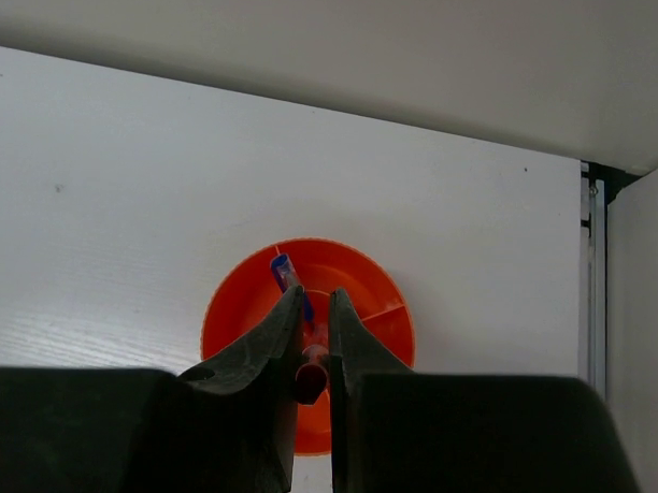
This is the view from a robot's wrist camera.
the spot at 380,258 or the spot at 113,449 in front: The spot at 113,449
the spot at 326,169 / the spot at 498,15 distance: 202mm
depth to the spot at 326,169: 433mm
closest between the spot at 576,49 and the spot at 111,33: The spot at 576,49
